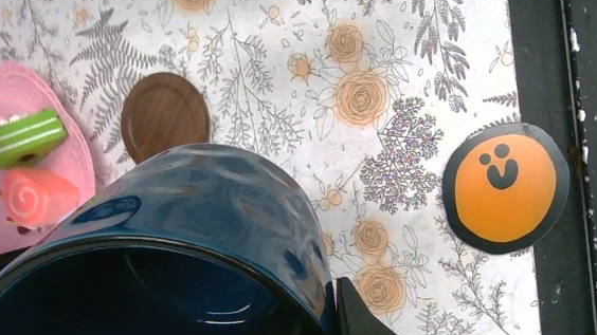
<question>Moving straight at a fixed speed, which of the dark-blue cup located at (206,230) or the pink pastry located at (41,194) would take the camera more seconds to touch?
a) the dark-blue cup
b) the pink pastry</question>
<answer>b)</answer>
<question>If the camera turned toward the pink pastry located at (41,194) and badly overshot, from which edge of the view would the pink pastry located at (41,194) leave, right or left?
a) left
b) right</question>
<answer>b)</answer>
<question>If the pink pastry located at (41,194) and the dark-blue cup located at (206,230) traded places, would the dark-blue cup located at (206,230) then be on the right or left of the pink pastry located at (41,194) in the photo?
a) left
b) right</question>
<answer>a)</answer>
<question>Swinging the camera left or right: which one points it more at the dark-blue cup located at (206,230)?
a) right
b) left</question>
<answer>b)</answer>
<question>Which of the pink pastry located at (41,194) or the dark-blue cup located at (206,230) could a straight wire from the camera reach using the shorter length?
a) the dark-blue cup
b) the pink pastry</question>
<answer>a)</answer>
